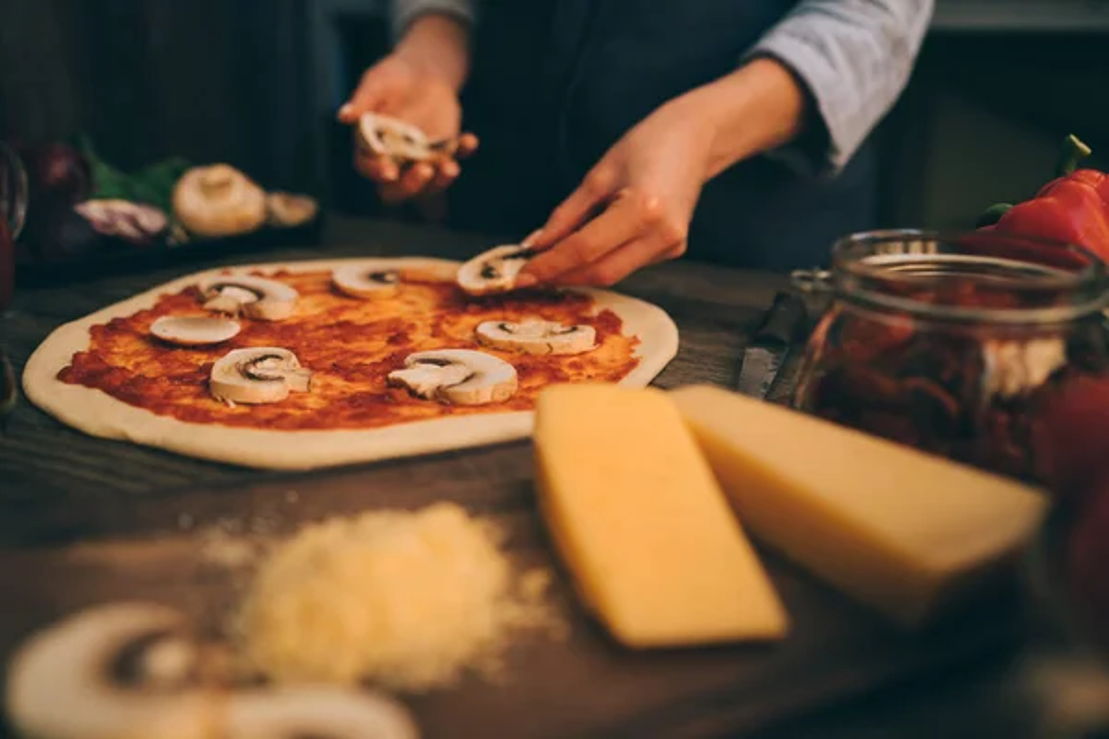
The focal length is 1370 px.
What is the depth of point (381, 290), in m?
0.77
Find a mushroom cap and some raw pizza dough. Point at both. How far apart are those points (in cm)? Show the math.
Mushroom cap: at (457, 375), depth ≈ 62.4 cm
Raw pizza dough: at (305, 446), depth ≈ 56.0 cm
Difference across the image ≈ 6.4 cm
Depth difference = 62.4 − 56.0 = 6.4 cm
Total distance = √(difference across the image² + depth difference²) = √(6.4² + 6.4²) = 9.1 cm
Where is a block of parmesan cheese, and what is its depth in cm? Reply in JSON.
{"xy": [860, 505], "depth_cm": 44.4}
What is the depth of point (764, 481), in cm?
47.1
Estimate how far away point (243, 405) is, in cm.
60.9
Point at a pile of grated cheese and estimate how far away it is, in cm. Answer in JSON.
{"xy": [387, 603], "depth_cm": 42.3}
